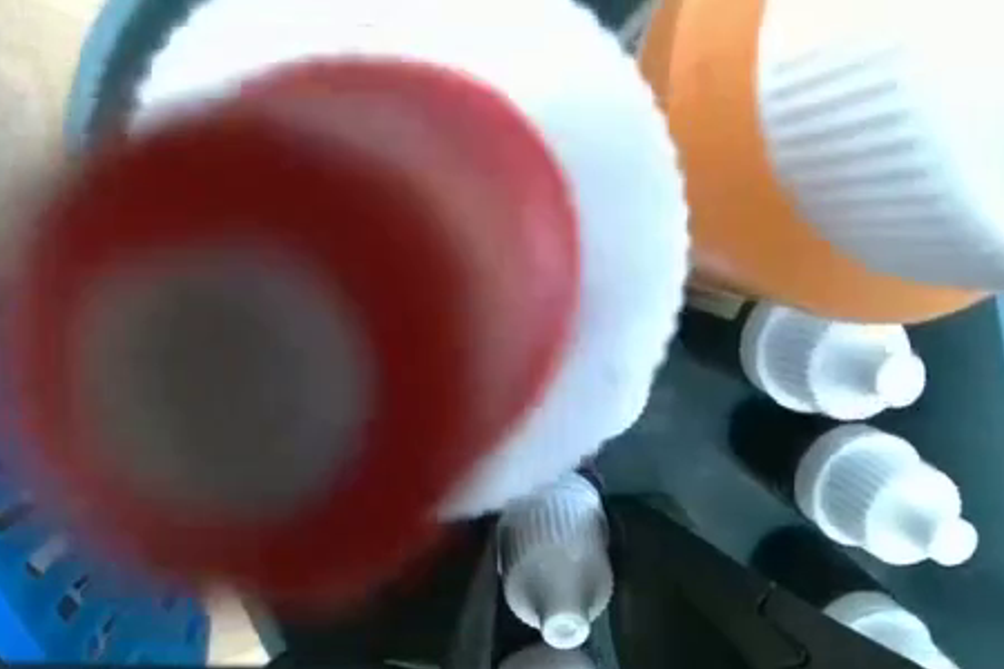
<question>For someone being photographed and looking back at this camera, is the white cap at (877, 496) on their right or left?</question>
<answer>left</answer>
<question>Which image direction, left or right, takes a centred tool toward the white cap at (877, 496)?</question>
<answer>right</answer>
